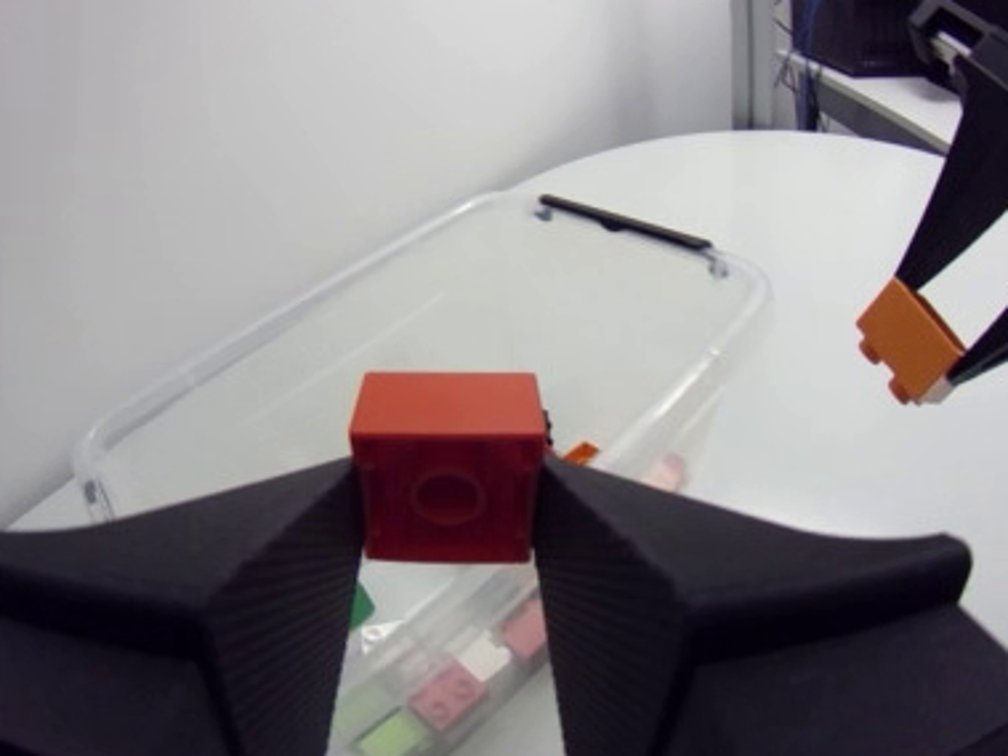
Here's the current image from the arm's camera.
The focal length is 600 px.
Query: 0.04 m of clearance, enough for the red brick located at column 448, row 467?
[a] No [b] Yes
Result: [b]
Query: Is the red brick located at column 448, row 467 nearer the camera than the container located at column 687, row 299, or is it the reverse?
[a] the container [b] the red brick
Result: [b]
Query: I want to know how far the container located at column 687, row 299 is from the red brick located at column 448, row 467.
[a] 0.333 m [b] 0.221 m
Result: [b]
